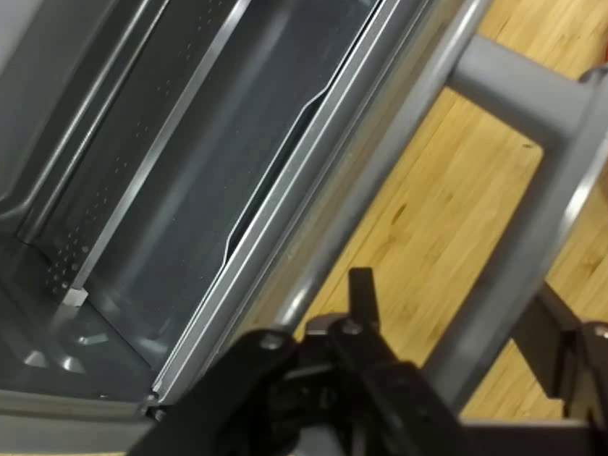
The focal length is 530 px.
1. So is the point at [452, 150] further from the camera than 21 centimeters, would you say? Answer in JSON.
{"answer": true}
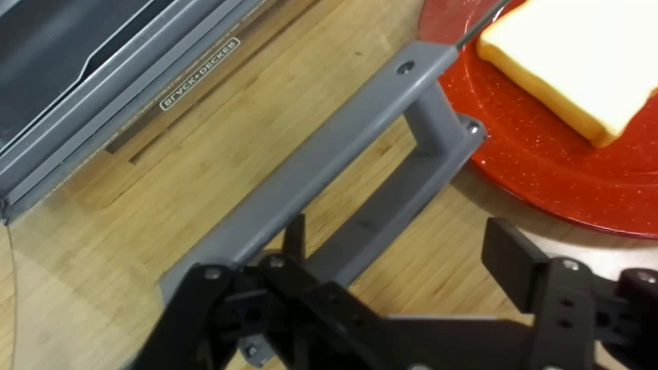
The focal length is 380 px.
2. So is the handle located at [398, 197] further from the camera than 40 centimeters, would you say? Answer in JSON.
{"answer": false}
